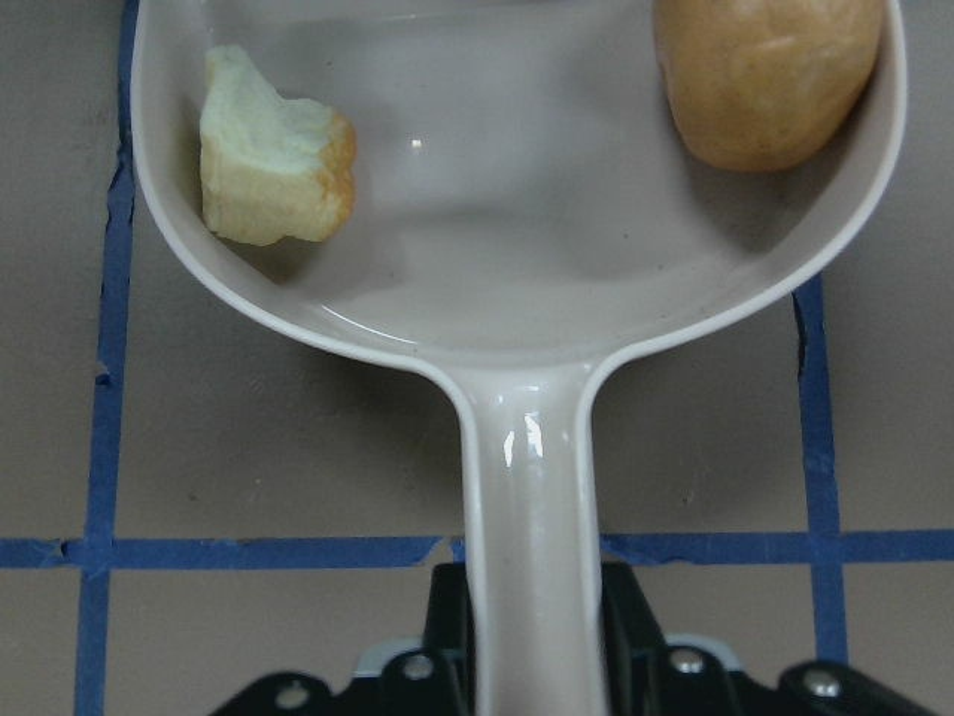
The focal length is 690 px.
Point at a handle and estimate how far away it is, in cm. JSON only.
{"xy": [525, 421], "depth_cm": 16.0}
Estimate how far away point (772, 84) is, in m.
0.188
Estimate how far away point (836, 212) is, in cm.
18.8
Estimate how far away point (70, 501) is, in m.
0.233
